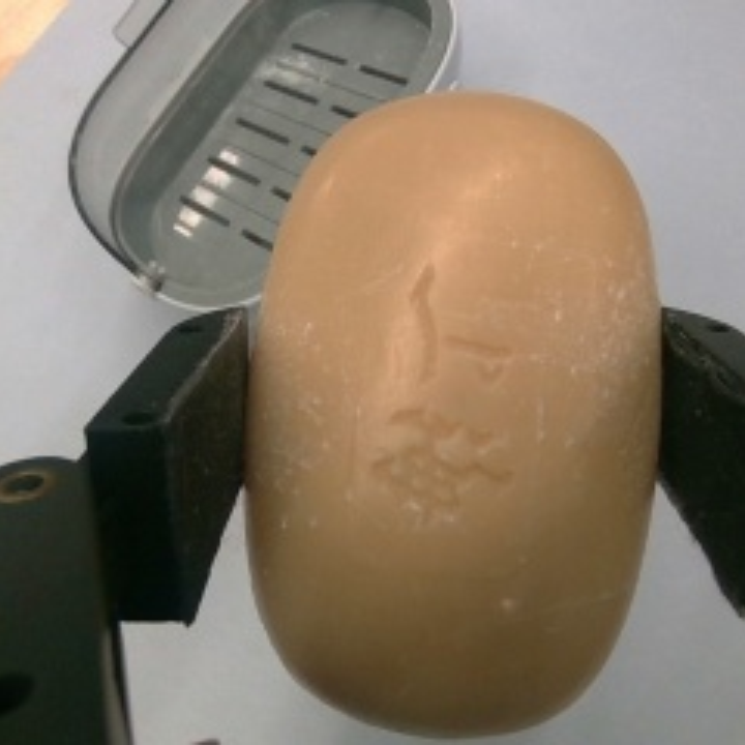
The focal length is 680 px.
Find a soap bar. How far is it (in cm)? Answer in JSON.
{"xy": [451, 445], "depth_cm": 7.8}
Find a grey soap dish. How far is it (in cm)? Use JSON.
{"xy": [246, 76], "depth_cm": 22.9}
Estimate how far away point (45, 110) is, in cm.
26.9
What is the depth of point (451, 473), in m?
0.078
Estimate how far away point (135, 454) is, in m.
0.072
